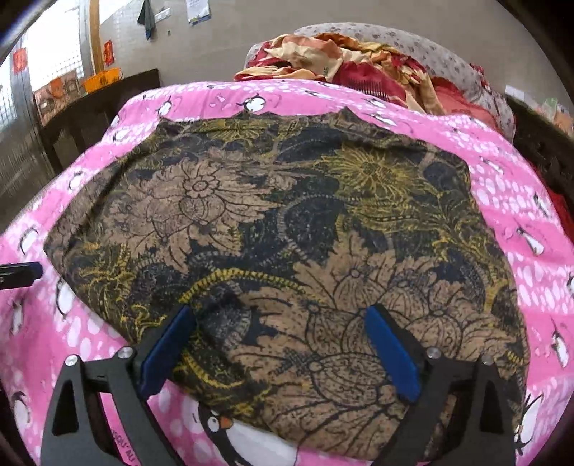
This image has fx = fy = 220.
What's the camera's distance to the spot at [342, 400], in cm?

8

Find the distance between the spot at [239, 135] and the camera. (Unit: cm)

23

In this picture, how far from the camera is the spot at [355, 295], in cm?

11

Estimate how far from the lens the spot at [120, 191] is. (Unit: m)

0.18

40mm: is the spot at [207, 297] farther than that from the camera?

Yes

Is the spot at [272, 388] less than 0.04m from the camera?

No

